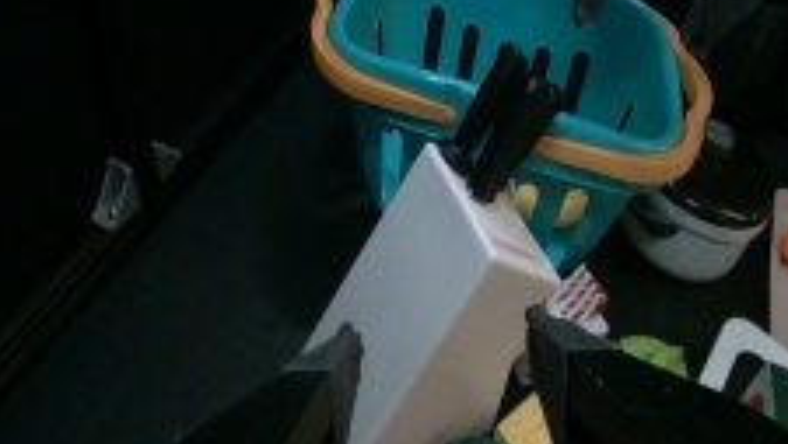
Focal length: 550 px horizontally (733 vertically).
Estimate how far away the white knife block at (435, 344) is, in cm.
29.3
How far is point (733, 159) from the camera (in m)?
0.446
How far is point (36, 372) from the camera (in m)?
0.327
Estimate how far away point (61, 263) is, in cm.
34.9
